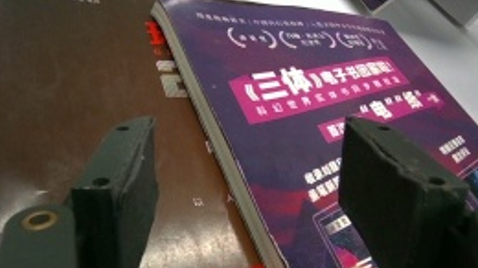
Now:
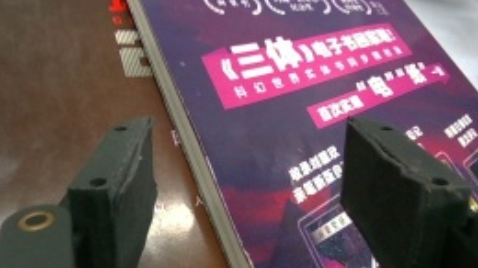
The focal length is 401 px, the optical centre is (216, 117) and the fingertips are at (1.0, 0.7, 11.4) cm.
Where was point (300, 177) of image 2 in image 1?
[314, 181]
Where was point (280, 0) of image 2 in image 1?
[292, 37]
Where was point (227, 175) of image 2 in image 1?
[253, 176]
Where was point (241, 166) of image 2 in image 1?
[265, 169]
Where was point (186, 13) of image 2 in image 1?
[214, 46]
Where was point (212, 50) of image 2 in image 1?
[236, 76]
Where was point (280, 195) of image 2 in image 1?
[297, 194]
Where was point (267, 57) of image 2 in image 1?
[283, 83]
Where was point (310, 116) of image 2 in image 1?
[321, 132]
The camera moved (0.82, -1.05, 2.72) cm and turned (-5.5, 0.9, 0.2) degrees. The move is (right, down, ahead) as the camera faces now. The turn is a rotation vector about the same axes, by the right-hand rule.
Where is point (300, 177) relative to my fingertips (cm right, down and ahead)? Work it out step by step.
Match in image 1: (314, 181)
Lens distortion: small
Without the rotation = (314, 181) rotated by (5.5, -0.9, -0.2) degrees = (307, 142)
Disparity in y = 142 − 177 = -35 px
Pixels from centre = 142 − 117 = 25 px
Depth = (focal length × move down − pixels from centre × move ahead) / disparity = (401 × (-1.05) − 25 × 2.72) / (-35) = (-421.05 − 68) / (-35) = -489.05 / (-35) = 14.0 cm
Right of the camera = (x − centre x) × depth / focal length = (300 − 216) × 14.0 / 401 = 2.9 cm
Down from the camera = (y − centre y) × depth / focal length = (177 − 117) × 14.0 / 401 = 2.1 cm
Offset = (right, down, depth) − fingertips = (2.9, 2.1, 14.0) − (1.0, 0.7, 11.4) = (1.9, 1.4, 2.6) cm
Would closing now pinch that exact spot? no
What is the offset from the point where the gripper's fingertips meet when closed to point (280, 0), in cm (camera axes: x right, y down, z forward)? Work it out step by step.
Match in image 1: (292, 37)
Lens distortion: small
Without the rotation = (292, 37) rotated by (5.5, -0.9, -0.2) degrees = (287, -4)
Disparity in x = 287 − 280 = 7 px, too small to triangulate
Depth by eye ≈ 19.2 cm
Right of the camera = (x − centre x) × depth / focal length = (280 − 216) × 19.2 / 401 = 3.1 cm
Down from the camera = (y − centre y) × depth / focal length = (0 − 117) × 19.2 / 401 = -5.6 cm
Offset = (right, down, depth) − fingertips = (3.1, -5.6, 19.2) − (1.0, 0.7, 11.4) = (2.1, -6.3, 7.8) cm
Would closing now pinch that exact spot? no
